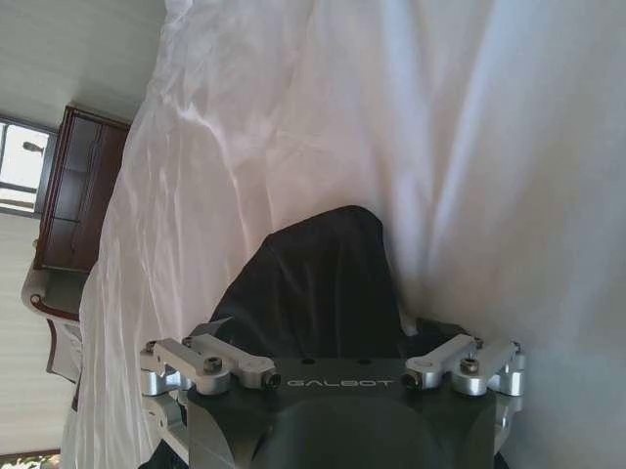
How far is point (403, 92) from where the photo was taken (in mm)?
205

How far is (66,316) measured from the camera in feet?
8.287

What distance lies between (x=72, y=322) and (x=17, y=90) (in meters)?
1.623

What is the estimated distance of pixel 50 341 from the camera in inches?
125.90

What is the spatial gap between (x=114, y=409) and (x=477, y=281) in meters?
0.678

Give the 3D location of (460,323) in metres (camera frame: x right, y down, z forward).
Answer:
(0.065, 0.037, 0.163)

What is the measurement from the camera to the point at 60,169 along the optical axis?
2437mm

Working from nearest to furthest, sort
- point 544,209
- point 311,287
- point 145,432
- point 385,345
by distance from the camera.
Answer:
point 544,209 → point 385,345 → point 311,287 → point 145,432

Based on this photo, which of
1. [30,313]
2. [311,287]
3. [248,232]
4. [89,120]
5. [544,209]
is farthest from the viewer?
[30,313]

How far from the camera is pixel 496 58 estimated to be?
0.163 m

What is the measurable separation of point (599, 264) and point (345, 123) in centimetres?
16.0

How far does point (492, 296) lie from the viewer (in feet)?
0.501

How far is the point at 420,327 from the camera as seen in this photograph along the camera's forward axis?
0.174 meters

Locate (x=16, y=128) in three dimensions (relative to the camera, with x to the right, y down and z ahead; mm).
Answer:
(-2020, -758, 2613)

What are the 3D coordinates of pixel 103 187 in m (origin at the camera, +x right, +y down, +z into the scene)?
(-1.399, -0.347, 2.588)

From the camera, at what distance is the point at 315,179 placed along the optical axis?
266mm

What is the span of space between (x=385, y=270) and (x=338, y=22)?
0.575 feet

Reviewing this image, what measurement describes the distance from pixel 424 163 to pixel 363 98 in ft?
0.223

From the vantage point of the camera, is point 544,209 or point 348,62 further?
point 348,62

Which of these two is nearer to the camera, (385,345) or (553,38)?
(553,38)

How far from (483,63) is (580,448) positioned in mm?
152

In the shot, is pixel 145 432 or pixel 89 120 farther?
pixel 89 120

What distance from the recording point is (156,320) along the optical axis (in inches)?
20.89
